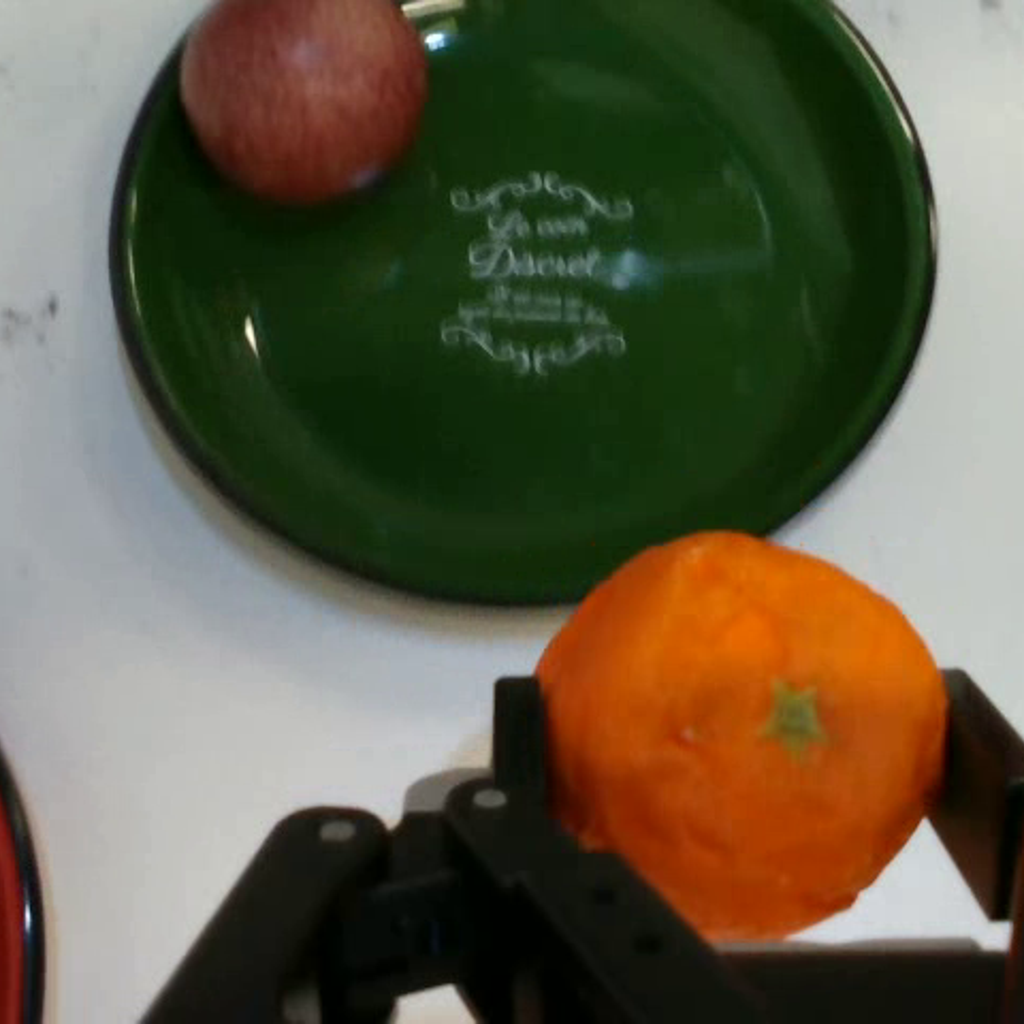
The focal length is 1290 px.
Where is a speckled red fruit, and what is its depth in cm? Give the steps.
Pixel: (306, 90)
Edges: (184, 102), (423, 102)
Span in pixels = 423 − 184 = 239 px
Real span ≈ 6.5 cm
Depth = focal length × real span / span in pixels = 1290 × 6.5 / 239 = 35.1 cm
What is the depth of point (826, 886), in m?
0.156
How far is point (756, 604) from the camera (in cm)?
16.8
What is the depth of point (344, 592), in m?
0.356
